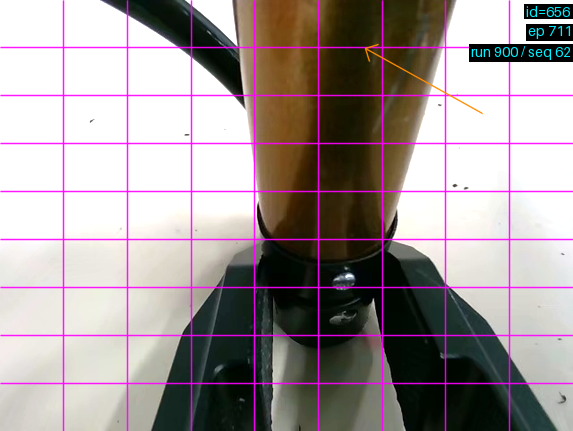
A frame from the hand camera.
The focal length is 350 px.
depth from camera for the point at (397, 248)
7.9 cm
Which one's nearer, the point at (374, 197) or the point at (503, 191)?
the point at (374, 197)
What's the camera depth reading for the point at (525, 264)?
11.1 cm
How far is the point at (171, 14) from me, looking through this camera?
6.6 cm
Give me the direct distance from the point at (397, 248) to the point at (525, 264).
6.2 cm
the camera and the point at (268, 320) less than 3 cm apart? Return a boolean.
false
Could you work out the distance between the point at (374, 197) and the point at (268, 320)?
3.3 cm
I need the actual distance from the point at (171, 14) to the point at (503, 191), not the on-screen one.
12.7 cm
